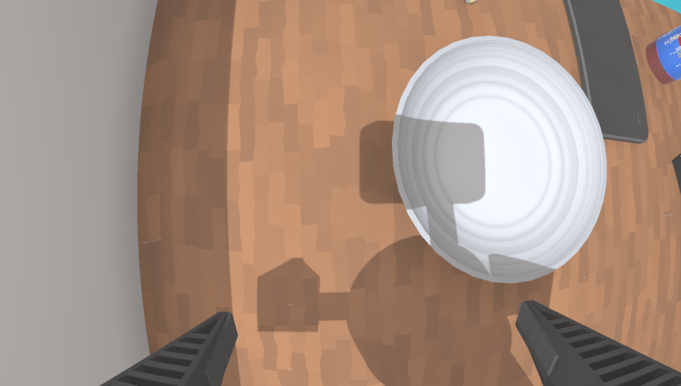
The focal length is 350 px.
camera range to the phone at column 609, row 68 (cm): 20.9
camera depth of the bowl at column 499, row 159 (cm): 20.6
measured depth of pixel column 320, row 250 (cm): 20.5
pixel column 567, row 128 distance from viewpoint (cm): 19.8
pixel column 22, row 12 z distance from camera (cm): 9.0
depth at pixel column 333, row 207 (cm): 20.7
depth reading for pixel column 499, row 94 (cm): 20.7
